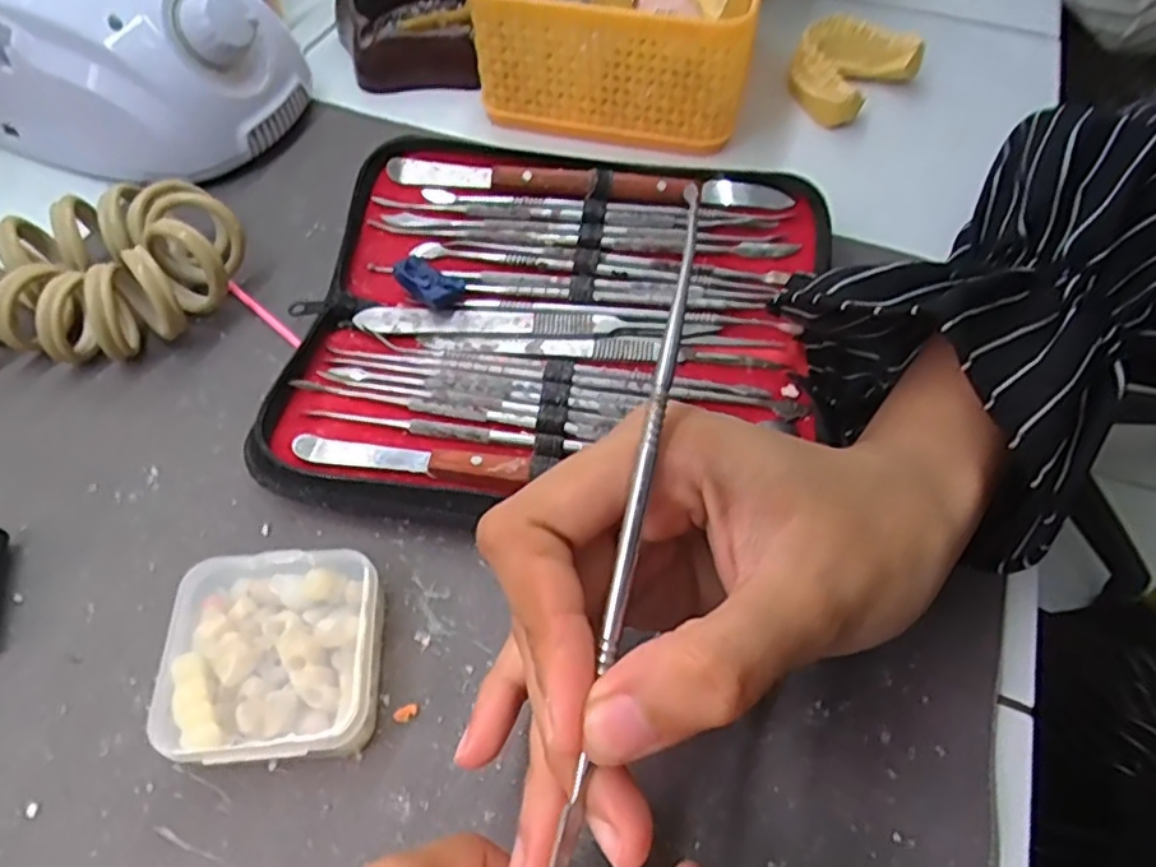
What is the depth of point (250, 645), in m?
0.20
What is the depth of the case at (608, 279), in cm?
27.6
